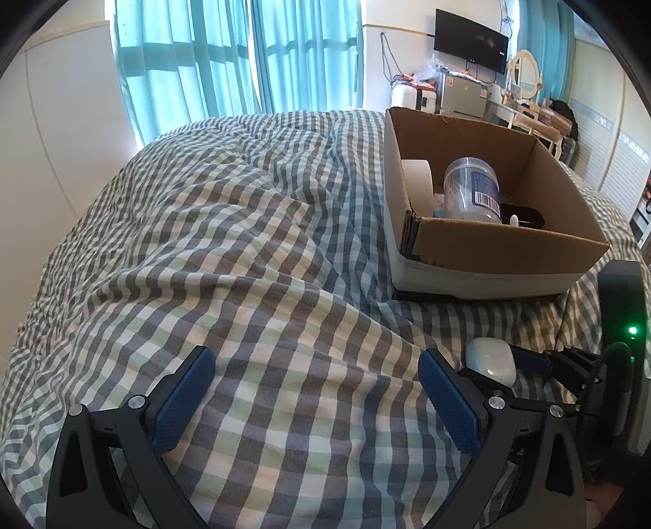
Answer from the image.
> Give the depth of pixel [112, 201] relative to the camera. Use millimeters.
Estimated at 323 millimeters.
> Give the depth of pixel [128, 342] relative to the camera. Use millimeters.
Estimated at 100 millimeters.
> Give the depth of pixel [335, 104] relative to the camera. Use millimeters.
Estimated at 1832 millimeters.
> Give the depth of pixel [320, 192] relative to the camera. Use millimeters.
Estimated at 268 millimeters.
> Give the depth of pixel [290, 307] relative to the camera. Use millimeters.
Estimated at 137 millimeters.
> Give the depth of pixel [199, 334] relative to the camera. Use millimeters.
Estimated at 109 millimeters.
